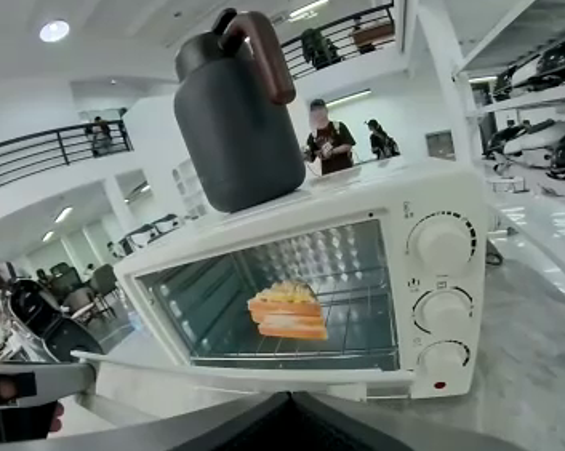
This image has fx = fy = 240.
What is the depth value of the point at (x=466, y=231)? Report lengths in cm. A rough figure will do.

~15 cm

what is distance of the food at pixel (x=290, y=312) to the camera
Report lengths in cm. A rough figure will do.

~29 cm

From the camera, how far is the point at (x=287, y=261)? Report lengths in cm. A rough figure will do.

~50 cm

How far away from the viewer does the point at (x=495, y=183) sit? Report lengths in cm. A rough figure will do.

~218 cm

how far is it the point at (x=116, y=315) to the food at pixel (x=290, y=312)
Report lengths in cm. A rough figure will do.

~430 cm

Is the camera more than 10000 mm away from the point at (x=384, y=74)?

no

